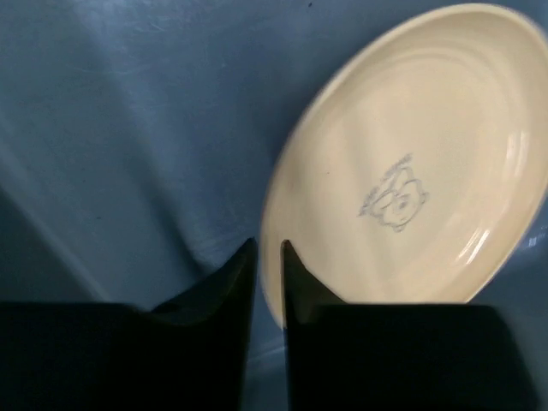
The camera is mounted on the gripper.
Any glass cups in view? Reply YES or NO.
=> NO
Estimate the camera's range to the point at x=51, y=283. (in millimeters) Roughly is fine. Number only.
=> 192
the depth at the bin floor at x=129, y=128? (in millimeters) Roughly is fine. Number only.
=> 163
